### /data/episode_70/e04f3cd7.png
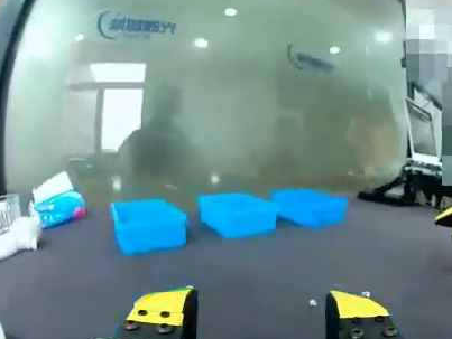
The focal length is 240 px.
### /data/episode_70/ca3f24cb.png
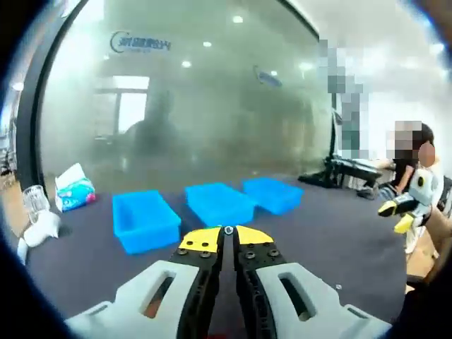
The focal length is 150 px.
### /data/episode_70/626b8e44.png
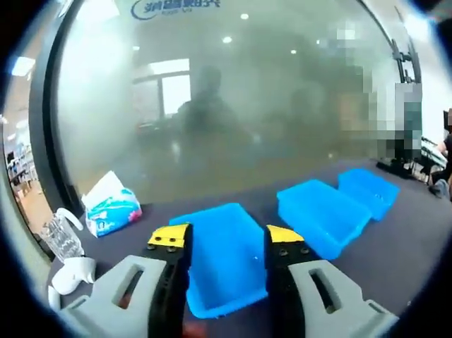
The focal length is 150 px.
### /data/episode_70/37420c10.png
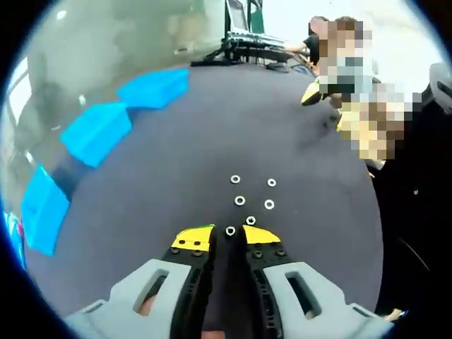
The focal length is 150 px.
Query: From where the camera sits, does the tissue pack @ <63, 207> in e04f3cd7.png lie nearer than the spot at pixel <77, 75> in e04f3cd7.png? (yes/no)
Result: Yes
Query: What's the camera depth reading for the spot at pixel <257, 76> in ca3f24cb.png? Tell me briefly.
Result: About 24.9 in.
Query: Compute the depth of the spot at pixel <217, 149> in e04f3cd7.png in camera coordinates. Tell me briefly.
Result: Somewhere near 27.7 in.
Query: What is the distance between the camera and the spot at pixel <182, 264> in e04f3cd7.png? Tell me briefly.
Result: Roughly 12.3 in.
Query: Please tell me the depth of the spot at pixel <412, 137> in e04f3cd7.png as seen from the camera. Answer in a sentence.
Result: It's 26.1 in away.
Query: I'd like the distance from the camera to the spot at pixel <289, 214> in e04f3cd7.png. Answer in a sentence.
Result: The depth is 20.4 in.
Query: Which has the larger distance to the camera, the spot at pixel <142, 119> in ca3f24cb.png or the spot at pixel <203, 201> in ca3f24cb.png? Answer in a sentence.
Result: That would be the spot at pixel <142, 119> in ca3f24cb.png.
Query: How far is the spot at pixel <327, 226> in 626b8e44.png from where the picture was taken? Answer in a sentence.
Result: That's 7.3 in.
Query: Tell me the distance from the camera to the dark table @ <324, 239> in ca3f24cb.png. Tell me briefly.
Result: Looks like 9.8 in.
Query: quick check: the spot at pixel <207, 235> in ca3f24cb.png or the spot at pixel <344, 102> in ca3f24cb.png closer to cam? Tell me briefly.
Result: the spot at pixel <207, 235> in ca3f24cb.png
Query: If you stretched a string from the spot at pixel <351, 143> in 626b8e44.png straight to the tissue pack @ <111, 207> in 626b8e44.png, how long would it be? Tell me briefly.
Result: Close to 34.1 in.
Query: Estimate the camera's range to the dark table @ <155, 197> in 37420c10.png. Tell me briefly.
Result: Estimated at 5.6 in.
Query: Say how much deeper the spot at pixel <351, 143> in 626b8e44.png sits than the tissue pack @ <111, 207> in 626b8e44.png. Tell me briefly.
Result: by 11.8 in
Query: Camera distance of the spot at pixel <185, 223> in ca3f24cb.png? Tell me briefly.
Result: Maybe 12.1 in.
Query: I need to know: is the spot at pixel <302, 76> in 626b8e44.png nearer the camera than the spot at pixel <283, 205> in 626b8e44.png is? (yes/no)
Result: No
